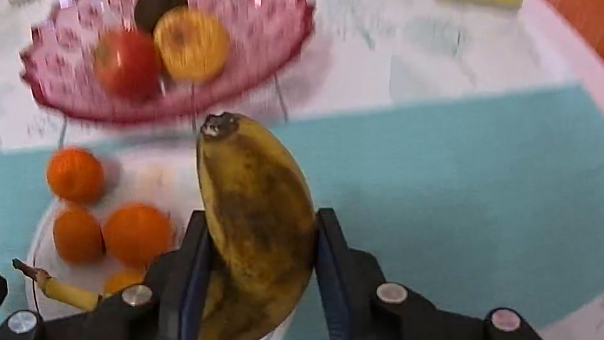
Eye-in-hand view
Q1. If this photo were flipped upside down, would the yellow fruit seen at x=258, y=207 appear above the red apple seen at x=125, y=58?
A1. yes

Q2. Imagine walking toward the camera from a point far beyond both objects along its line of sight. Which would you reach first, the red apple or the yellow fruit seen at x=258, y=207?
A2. the red apple

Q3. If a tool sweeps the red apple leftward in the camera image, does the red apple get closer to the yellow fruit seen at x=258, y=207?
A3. no

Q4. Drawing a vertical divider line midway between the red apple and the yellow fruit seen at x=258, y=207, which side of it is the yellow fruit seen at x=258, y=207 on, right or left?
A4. right

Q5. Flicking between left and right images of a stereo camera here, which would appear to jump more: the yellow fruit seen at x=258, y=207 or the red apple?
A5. the yellow fruit

